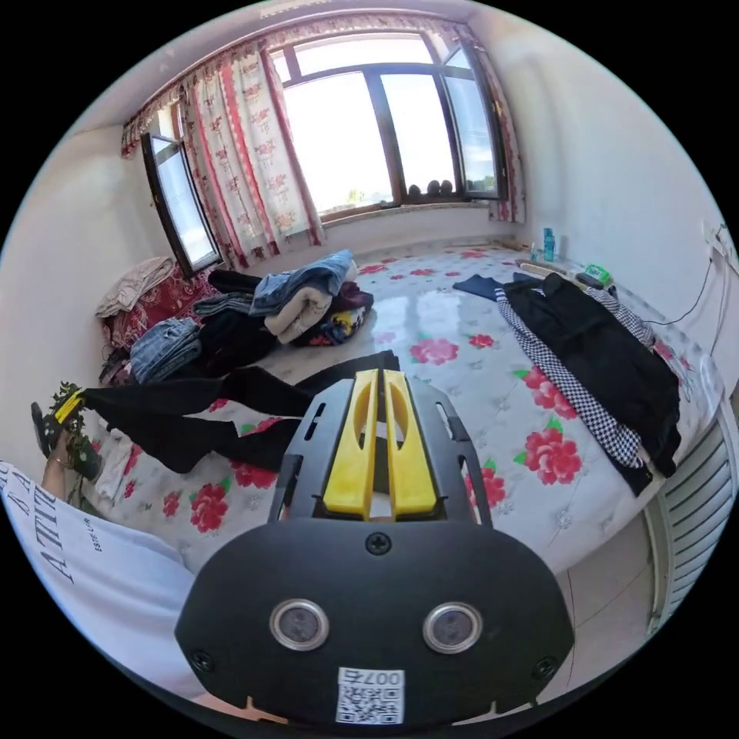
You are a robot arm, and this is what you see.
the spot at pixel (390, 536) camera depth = 46 mm
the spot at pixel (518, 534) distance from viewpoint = 271 mm
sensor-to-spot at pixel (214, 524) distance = 379 mm
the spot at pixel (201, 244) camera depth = 1606 mm
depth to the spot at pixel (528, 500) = 310 mm
